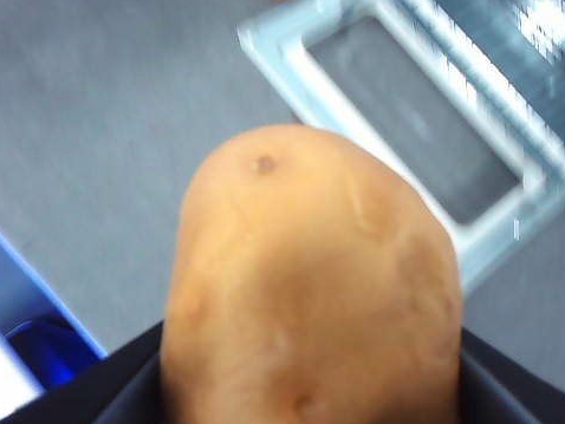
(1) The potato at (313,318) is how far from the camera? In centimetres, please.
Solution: approximately 8.1 cm
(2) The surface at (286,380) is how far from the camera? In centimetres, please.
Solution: approximately 7.8 cm
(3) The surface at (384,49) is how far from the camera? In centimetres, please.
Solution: approximately 53.0 cm
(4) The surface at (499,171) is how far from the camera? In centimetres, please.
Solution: approximately 50.7 cm
